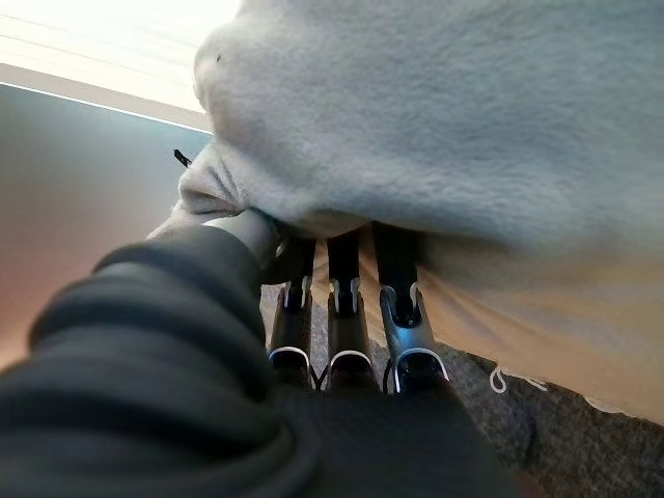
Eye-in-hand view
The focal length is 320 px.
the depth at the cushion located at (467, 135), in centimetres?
Around 8.9 centimetres
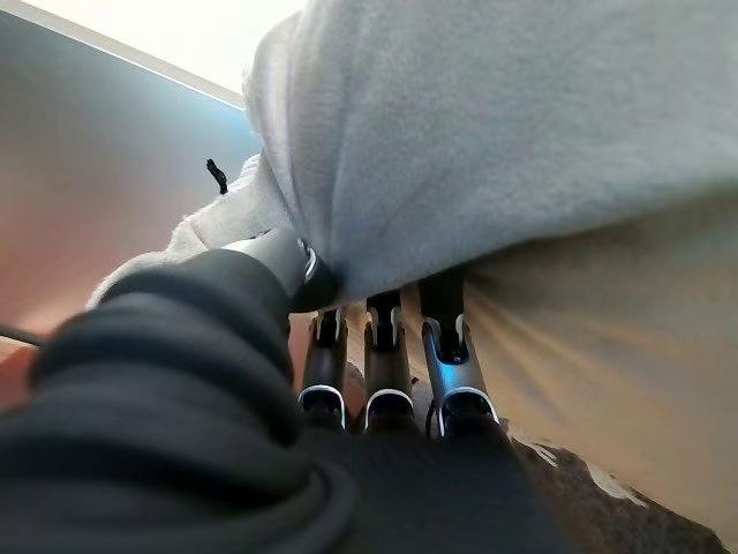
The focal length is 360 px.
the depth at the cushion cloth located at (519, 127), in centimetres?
Around 8.7 centimetres
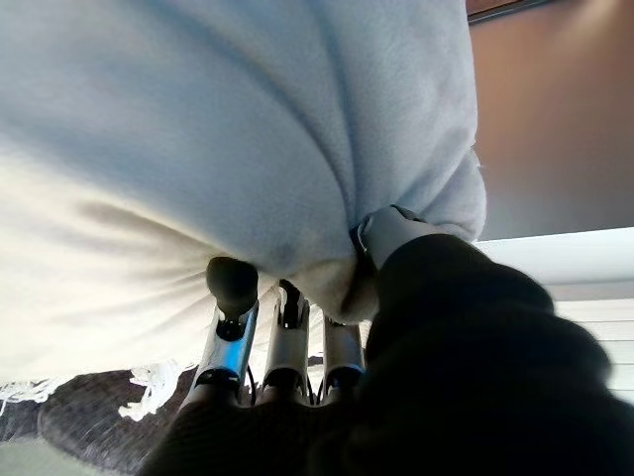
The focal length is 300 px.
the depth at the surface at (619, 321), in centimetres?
Around 88.7 centimetres
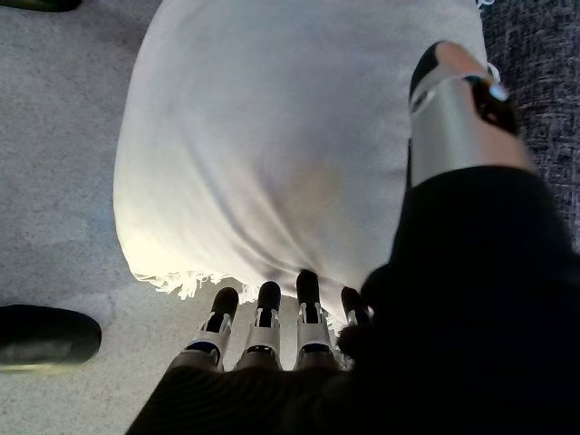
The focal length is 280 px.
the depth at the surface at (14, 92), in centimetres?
Around 33.8 centimetres
